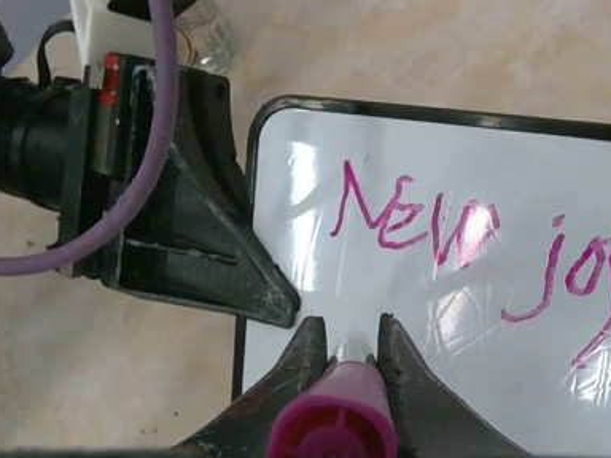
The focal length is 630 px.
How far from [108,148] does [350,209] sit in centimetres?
10.5

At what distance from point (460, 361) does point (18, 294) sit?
36.4cm

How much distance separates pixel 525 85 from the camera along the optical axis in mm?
399

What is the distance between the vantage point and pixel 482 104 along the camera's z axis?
404 millimetres

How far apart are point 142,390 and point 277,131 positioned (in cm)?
21.2

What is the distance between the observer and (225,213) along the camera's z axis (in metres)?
0.27

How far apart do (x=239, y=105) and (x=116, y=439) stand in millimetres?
254

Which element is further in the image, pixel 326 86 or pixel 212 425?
pixel 326 86

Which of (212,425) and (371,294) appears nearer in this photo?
(212,425)

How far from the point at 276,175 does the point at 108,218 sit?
0.08 m

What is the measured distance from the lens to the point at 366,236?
0.25 m

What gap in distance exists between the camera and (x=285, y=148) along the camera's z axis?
0.27 m

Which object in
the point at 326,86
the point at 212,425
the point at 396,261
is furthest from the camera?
the point at 326,86

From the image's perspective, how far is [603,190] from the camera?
0.20 m

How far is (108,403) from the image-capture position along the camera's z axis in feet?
1.32

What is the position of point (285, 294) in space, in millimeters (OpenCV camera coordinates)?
(-8, 28, 268)

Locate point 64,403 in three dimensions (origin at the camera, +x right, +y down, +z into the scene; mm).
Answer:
(-155, 113, 417)

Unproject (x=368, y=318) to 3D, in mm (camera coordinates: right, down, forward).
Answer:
(26, 37, 255)

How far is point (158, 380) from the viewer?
397mm

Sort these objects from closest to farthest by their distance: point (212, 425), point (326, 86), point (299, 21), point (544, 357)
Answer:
1. point (212, 425)
2. point (544, 357)
3. point (326, 86)
4. point (299, 21)

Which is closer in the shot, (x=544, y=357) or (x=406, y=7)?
(x=544, y=357)

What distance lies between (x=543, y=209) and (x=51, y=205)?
0.22m

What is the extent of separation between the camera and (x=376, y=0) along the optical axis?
0.49 metres
